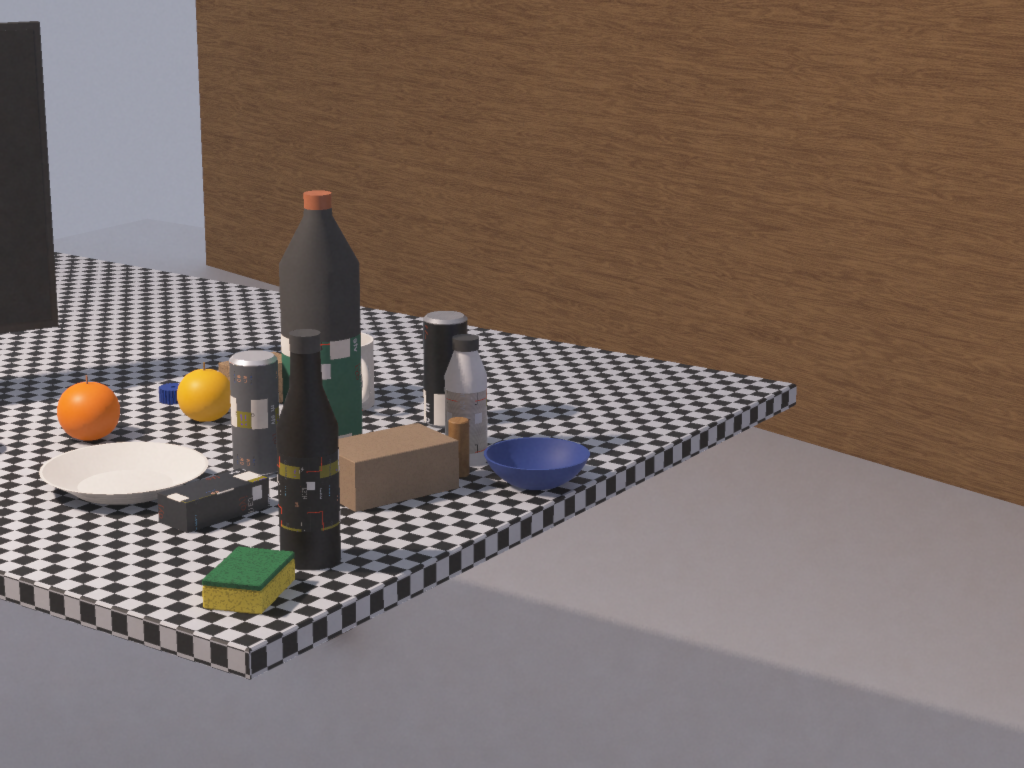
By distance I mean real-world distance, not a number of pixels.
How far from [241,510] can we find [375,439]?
17.1 cm

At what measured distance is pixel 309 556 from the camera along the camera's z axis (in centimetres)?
194.3

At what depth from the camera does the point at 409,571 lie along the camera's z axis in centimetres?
194.6

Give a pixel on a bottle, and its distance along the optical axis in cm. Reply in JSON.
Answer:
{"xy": [468, 393], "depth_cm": 223.2}

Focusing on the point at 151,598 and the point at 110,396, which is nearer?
the point at 151,598

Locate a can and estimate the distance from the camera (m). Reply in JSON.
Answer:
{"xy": [254, 411], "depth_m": 2.191}

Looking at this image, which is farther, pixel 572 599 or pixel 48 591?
pixel 572 599

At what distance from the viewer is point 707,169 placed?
5.501 metres

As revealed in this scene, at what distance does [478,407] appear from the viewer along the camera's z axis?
2241 mm

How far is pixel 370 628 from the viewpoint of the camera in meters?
4.176

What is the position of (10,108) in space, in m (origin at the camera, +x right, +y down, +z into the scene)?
(-0.595, -0.327, 2.375)

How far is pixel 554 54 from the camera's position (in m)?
5.874

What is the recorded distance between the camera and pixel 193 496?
2.055 m

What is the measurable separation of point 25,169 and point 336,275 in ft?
1.585

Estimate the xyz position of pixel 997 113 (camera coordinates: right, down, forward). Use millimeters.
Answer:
(1156, -644, 4766)

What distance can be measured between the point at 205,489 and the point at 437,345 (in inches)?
15.70

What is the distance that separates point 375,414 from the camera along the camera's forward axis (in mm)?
2449

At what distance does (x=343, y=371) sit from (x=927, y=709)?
1.987 m

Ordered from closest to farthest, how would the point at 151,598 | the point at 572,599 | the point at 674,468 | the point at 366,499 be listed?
the point at 151,598 < the point at 366,499 < the point at 572,599 < the point at 674,468
